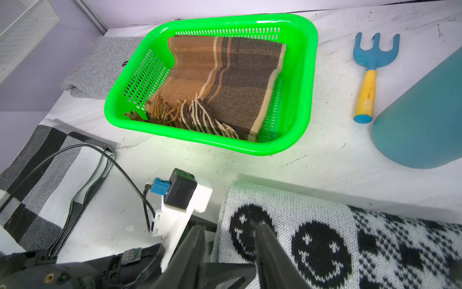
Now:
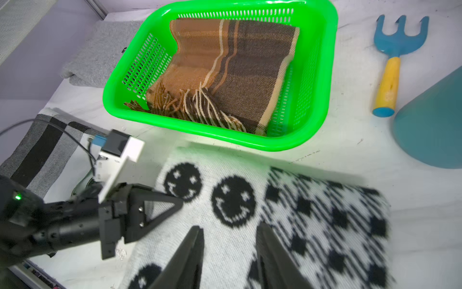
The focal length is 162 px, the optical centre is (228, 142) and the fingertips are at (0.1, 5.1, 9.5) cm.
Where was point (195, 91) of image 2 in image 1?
[192, 101]
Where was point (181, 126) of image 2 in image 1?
[179, 134]
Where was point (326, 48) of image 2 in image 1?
[308, 62]
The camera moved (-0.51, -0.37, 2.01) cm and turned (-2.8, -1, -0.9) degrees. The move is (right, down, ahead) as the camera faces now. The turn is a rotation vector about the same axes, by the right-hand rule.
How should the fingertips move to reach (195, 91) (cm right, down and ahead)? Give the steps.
Match in image 1: (192, 101)
Lens distortion: small
Corrected for the turn = (192, 101) rotated by (2.8, 1, 0.9) degrees = (195, 92)
Parallax in y = 92 - 91 = 1 px, too small to triangulate
Depth ~ 30.8 cm
Right of the camera ~ -6.2 cm
Down from the camera ~ -9.1 cm
From the fingertips = (right, down, depth) - fingertips = (-6.2, -9.1, 30.8) - (0.1, 5.1, 9.5) = (-6.3, -14.2, 21.3) cm
Between the fingers? no
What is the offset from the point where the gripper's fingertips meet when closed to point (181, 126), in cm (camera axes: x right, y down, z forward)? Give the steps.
Match in image 1: (179, 134)
Lens distortion: small
Corrected for the turn = (179, 134) rotated by (2.8, 1, 0.9) degrees = (182, 125)
Parallax in x = 182 - 181 = 1 px, too small to triangulate
Depth ~ 22.4 cm
Right of the camera = (x - centre x) * depth / focal length = (181 - 228) * 22.4 / 162 = -6.5 cm
Down from the camera = (y - centre y) * depth / focal length = (126 - 142) * 22.4 / 162 = -2.2 cm
From the fingertips = (right, down, depth) - fingertips = (-6.5, -2.2, 22.4) - (0.1, 5.1, 9.5) = (-6.6, -7.3, 12.9) cm
Between the fingers? no
